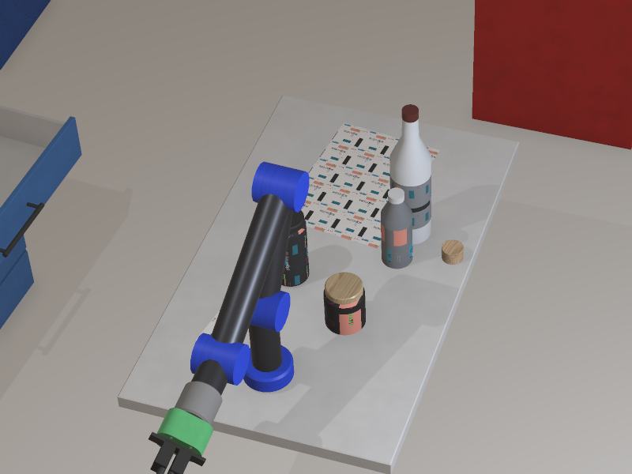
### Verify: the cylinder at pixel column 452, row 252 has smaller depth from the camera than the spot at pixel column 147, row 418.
Yes.

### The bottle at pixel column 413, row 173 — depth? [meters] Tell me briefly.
3.25 metres from the camera.

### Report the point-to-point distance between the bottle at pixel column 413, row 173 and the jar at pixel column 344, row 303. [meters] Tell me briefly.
roughly 0.28 metres

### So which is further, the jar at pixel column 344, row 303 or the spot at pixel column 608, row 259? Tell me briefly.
The spot at pixel column 608, row 259 is more distant.

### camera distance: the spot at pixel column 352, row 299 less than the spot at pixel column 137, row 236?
Yes.

